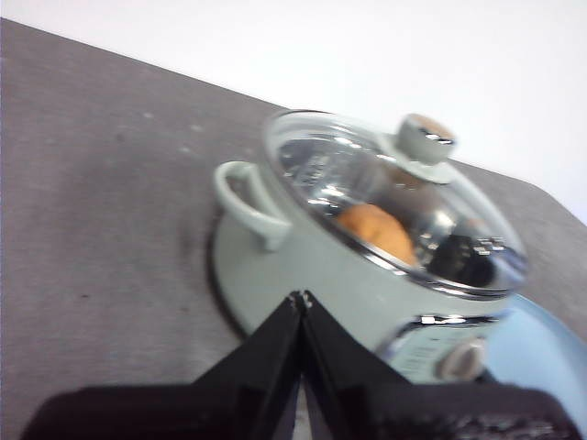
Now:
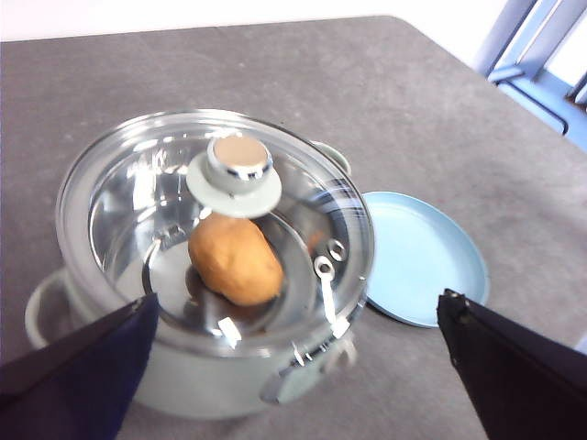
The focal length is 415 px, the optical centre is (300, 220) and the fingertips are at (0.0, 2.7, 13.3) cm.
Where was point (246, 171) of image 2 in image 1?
[436, 136]
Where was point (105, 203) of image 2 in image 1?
[287, 154]
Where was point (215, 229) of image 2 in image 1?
[366, 211]
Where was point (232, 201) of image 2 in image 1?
[411, 161]
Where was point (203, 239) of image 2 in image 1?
[352, 214]
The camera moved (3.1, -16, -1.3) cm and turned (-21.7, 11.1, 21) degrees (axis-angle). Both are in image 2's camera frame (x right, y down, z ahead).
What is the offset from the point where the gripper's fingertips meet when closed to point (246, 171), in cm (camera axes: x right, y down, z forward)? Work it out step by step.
Match in image 1: (436, 136)
Lens distortion: small
Without the rotation = (436, 136) rotated by (21.7, -11.1, -21) degrees = (293, -78)
Disparity in y = -78 − 171 = -249 px
Pixels from centre = -78 − 220 = -298 px
Depth = (focal length × move down − pixels from centre × move ahead) / disparity = (415 × (-16) − (-298) × (-1.3)) / (-249) = (-6640 − 387.4) / (-249) = -7027.4 / (-249) = 28.2 cm
Right of the camera = (x − centre x) × depth / focal length = (246 − 300) × 28.2 / 415 = -3.7 cm
Down from the camera = (y − centre y) × depth / focal length = (171 − 220) × 28.2 / 415 = -3.3 cm
From the fingertips = (right, down, depth) − fingertips = (-3.7, -3.3, 28.2) − (0.0, 2.7, 13.3) = (-3.7, -6.0, 14.9) cm
Between the fingers? no
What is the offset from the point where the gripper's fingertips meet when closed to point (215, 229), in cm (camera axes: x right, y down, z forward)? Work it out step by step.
Match in image 1: (366, 211)
Lens distortion: small
Without the rotation = (366, 211) rotated by (21.7, -11.1, -21) degrees = (249, 38)
Disparity in y = 38 − 229 = -191 px
Pixels from centre = 38 − 220 = -182 px
Depth = (focal length × move down − pixels from centre × move ahead) / disparity = (415 × (-16) − (-182) × (-1.3)) / (-191) = (-6640 − 236.6) / (-191) = -6876.6 / (-191) = 36.0 cm
Right of the camera = (x − centre x) × depth / focal length = (215 − 300) × 36.0 / 415 = -7.4 cm
Down from the camera = (y − centre y) × depth / focal length = (229 − 220) × 36.0 / 415 = 0.8 cm
From the fingertips = (right, down, depth) − fingertips = (-7.4, 0.8, 36.0) − (0.0, 2.7, 13.3) = (-7.4, -1.9, 22.7) cm
Between the fingers? no
